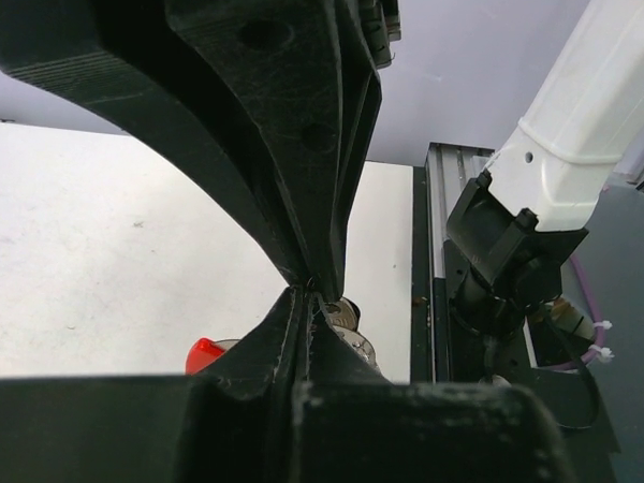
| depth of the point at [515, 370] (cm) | 36.3 |
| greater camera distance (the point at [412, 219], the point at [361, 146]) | point at [412, 219] |
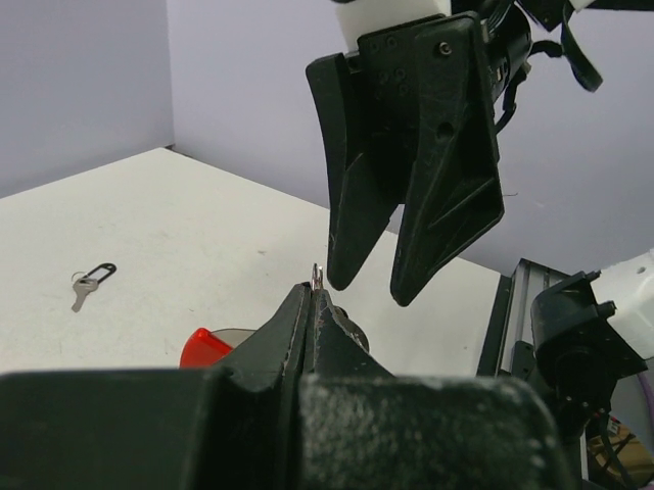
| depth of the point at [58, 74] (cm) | 61.2 |
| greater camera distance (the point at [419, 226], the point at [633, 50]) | point at [633, 50] |
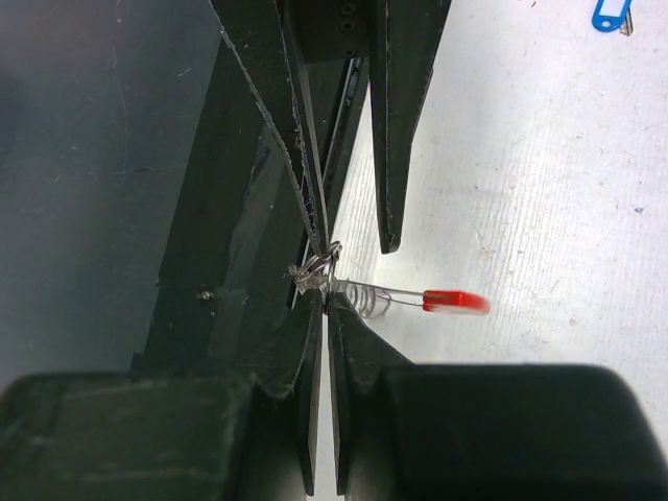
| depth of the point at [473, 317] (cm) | 31.3 |
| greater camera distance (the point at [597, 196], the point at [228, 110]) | point at [228, 110] |
